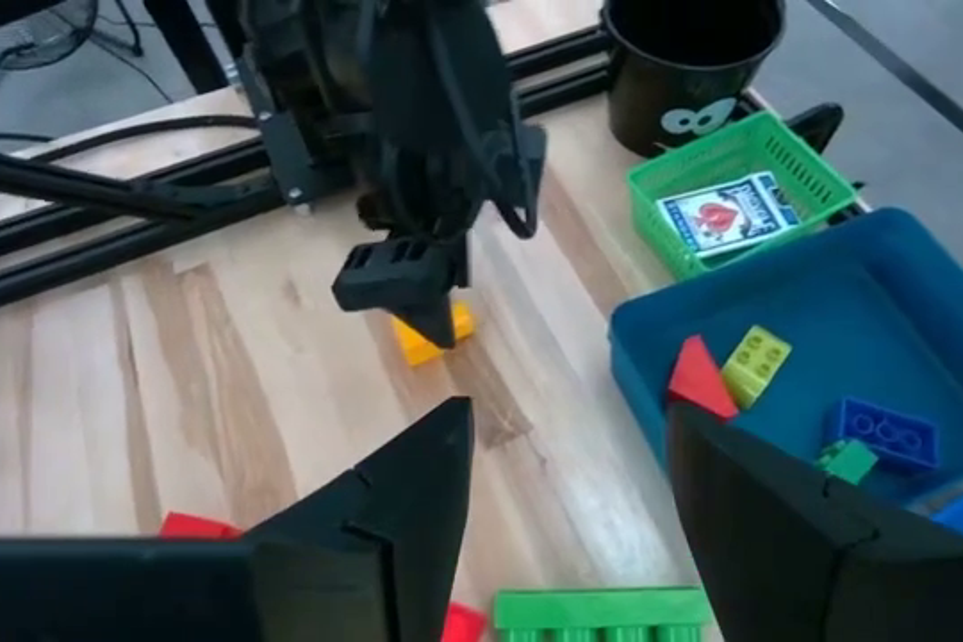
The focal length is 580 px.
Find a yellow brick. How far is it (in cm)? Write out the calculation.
Position in the image: (758, 355)
Edge pixels: (733, 353), (770, 379)
Span in pixels = √((770 − 733)² + (379 − 353)²) = 45 px
Real span ≈ 3.1 cm
Distance = focal length × real span / span in pixels = 580 × 3.1 / 45 = 40.0 cm
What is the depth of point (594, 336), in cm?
46.0
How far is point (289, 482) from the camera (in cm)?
40.7
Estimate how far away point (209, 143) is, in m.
0.56
